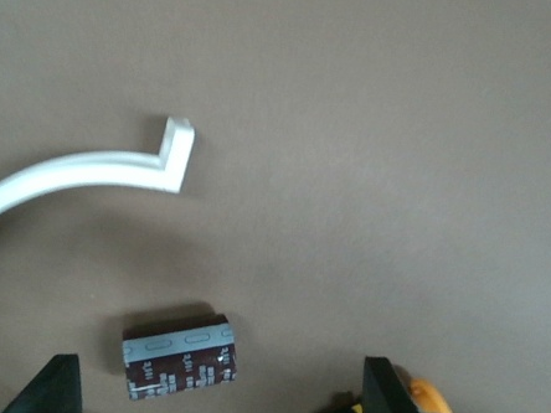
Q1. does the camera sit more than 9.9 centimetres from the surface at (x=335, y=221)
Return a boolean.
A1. True

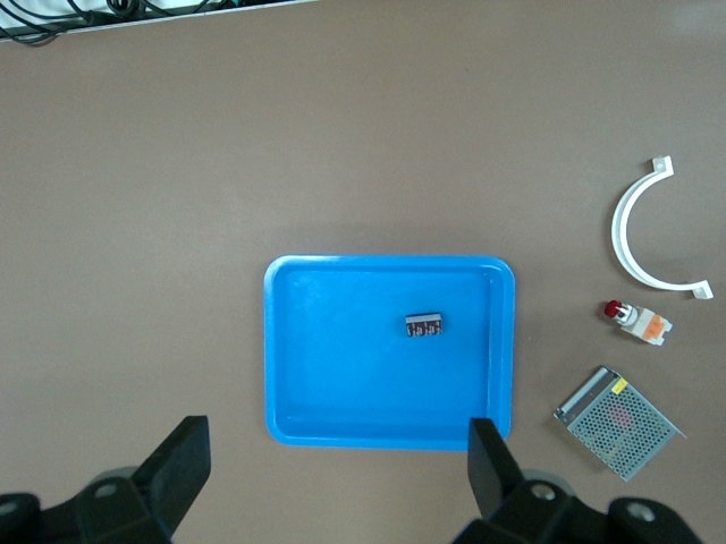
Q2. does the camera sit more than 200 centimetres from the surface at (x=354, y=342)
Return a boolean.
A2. False

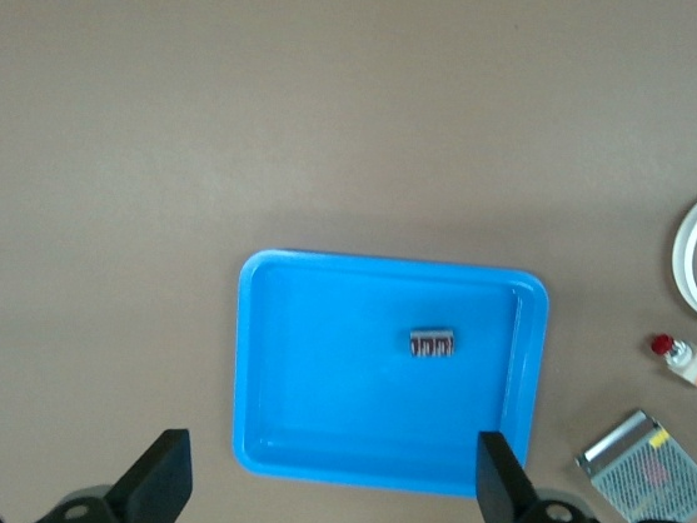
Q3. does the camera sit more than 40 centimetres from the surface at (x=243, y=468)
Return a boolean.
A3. True

